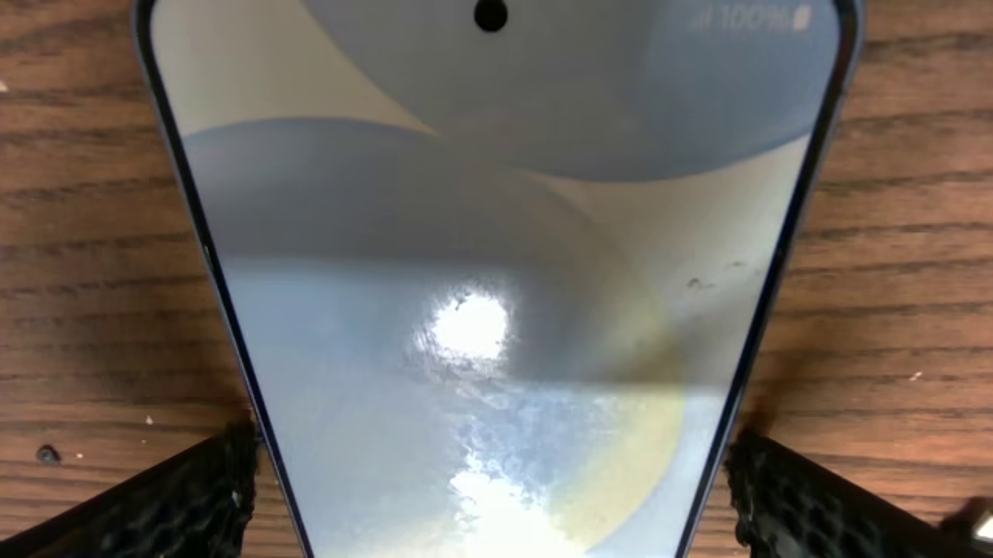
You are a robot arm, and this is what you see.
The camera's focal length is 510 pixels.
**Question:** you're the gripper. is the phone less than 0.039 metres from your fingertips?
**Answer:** No.

